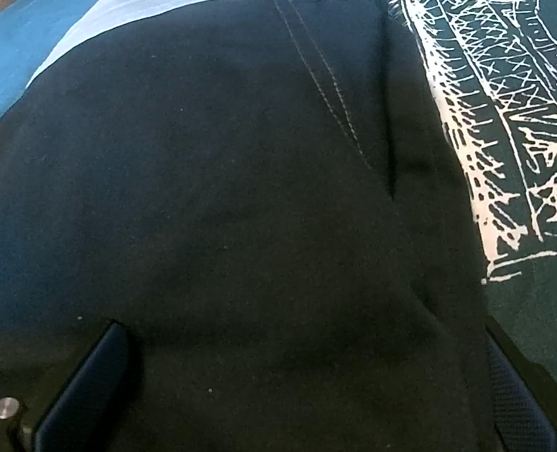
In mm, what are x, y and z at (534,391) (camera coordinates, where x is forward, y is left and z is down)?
(63, -53, 35)

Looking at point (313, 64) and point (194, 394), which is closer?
point (194, 394)

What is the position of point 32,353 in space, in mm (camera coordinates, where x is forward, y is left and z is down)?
(113, 88, 46)

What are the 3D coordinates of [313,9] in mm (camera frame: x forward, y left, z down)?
(147, -14, -92)

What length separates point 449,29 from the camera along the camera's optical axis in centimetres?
17.7

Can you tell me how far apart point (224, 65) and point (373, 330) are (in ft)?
0.361

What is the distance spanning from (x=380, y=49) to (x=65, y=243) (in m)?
0.133

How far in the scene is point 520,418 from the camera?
2.51 inches

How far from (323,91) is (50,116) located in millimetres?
129

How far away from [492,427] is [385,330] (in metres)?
0.035

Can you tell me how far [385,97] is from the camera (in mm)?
121

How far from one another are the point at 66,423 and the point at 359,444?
0.215 ft

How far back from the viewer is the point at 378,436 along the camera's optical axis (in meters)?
0.074

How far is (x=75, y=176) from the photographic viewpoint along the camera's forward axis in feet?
0.438

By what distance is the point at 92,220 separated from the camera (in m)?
0.124

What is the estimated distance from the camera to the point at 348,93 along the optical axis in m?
0.119

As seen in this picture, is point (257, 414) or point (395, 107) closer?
point (257, 414)

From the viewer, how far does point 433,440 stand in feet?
0.227

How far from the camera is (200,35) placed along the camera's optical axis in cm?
15.4

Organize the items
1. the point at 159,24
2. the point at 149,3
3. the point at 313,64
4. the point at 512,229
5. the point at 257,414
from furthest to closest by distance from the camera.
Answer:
the point at 149,3, the point at 159,24, the point at 313,64, the point at 512,229, the point at 257,414

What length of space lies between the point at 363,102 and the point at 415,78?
2.7cm

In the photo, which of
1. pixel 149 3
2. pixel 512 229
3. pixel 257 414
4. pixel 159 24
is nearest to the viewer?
pixel 257 414
